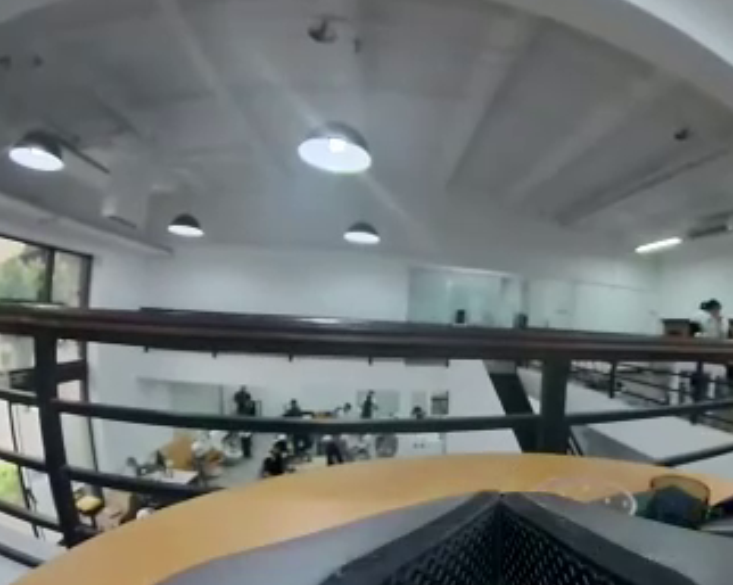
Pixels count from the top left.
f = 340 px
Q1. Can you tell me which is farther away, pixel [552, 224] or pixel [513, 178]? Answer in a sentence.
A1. Pixel [552, 224] sits farther back.

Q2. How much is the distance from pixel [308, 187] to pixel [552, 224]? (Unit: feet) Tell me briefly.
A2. Around 14.1 ft.

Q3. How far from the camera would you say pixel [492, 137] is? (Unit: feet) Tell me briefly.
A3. Depth: 13.0 ft.

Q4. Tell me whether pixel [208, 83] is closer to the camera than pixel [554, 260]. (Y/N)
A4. Y

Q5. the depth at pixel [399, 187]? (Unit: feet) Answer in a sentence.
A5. Pixel [399, 187] sits about 18.3 ft away.

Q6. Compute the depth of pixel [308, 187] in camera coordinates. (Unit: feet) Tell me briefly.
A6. Roughly 18.6 ft from the viewpoint.

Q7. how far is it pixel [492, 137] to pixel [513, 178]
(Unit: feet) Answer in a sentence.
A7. I'd say 3.5 ft.

